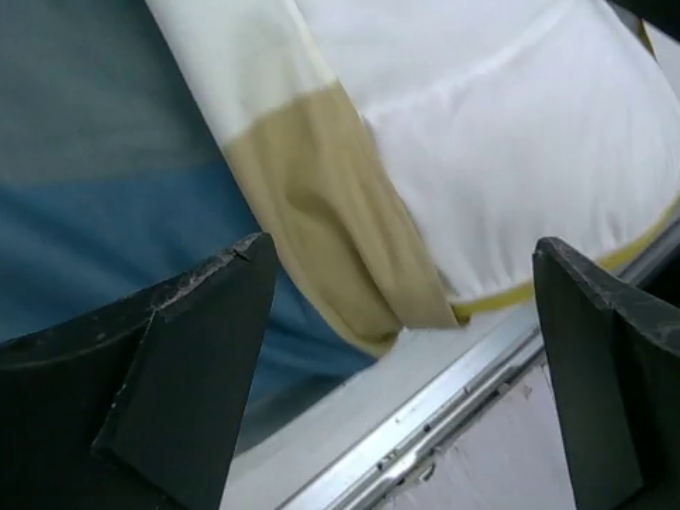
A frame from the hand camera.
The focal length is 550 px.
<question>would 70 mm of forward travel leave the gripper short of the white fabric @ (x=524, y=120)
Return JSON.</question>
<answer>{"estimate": true}</answer>
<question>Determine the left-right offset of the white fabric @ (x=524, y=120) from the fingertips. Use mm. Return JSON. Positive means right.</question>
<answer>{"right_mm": 54}</answer>
